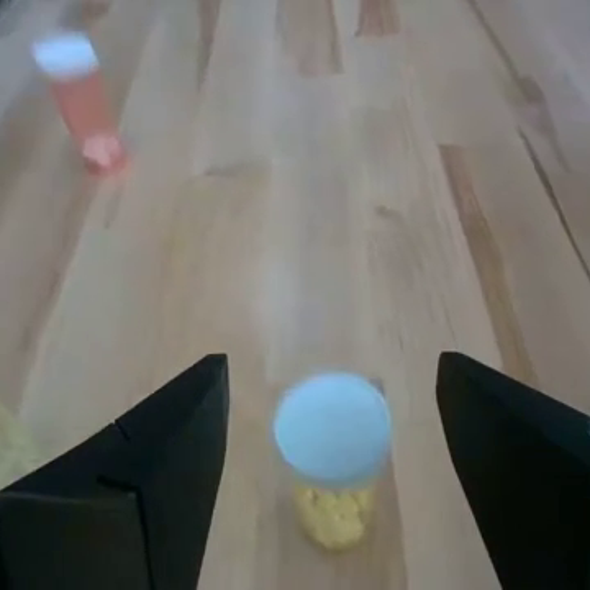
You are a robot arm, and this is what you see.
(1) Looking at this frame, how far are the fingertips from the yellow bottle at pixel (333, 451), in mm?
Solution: Around 16 millimetres.
